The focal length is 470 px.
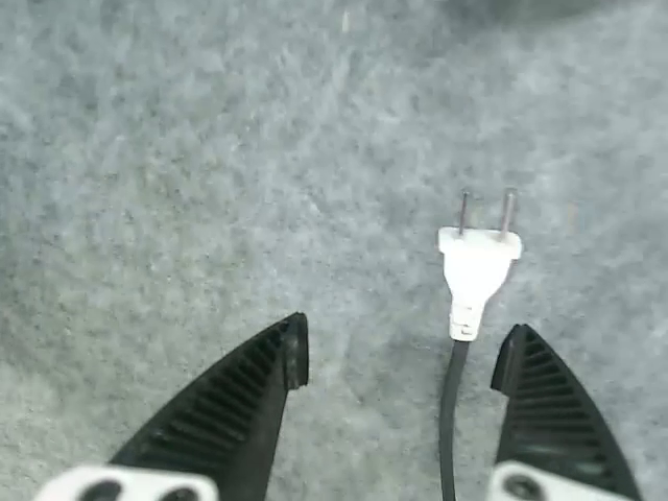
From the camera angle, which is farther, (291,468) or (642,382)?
(291,468)

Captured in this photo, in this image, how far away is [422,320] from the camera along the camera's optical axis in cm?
16.8

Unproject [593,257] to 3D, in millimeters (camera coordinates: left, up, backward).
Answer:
(-78, -2, -148)

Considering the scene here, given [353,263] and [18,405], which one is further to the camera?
[18,405]

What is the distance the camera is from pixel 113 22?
133 millimetres

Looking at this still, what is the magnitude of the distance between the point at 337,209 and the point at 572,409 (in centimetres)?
8.8

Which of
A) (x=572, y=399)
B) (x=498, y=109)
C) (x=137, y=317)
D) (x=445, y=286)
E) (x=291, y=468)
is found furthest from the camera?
(x=291, y=468)

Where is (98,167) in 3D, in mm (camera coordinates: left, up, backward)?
(81, 27, -156)

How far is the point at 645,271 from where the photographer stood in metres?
0.149

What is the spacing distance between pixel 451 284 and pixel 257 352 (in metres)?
0.074

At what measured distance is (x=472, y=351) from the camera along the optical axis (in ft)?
0.558

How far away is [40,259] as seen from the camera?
0.176m

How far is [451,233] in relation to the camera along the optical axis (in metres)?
0.150

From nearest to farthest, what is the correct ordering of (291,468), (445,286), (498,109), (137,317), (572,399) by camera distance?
(572,399), (498,109), (445,286), (137,317), (291,468)

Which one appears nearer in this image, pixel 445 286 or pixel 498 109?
pixel 498 109

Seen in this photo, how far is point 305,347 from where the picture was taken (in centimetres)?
12.1

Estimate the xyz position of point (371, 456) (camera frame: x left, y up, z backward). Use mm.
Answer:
(-11, -89, -204)

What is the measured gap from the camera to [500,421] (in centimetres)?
18.6

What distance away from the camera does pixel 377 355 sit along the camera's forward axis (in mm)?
179

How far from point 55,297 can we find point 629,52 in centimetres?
20.8

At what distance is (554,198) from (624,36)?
4.5 centimetres

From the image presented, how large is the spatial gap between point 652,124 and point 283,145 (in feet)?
0.342

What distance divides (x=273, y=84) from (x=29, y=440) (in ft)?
0.695
